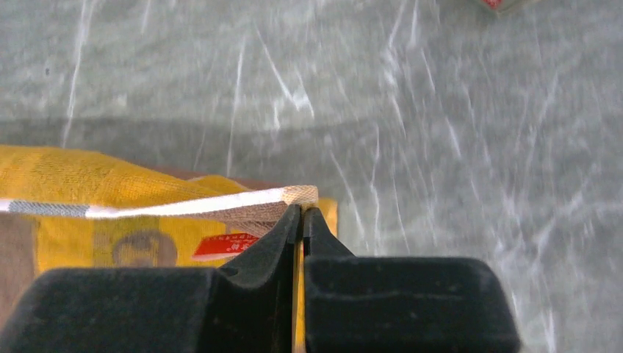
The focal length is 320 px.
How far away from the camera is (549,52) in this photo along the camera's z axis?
19.1cm

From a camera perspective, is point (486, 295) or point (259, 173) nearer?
point (486, 295)

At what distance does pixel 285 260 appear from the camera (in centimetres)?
8.5

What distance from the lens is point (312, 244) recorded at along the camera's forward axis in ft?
0.310

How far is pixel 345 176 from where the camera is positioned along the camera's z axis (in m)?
0.202

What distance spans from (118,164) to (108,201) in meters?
0.020

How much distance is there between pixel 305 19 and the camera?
0.657 ft

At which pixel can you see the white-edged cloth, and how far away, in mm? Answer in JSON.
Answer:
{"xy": [147, 213], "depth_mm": 163}

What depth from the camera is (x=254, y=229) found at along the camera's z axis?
168 mm

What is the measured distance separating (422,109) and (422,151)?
0.085ft

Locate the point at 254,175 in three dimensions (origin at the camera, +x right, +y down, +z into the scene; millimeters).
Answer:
(-41, 0, 206)

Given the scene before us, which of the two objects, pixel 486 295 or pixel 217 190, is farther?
pixel 217 190

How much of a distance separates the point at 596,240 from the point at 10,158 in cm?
33.9

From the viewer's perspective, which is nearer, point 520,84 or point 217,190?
point 217,190

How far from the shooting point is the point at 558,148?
0.631 ft

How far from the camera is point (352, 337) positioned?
2.9 cm

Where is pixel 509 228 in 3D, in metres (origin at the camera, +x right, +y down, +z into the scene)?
(0.119, 0.033, 0.196)

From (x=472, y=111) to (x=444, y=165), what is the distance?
3.7cm
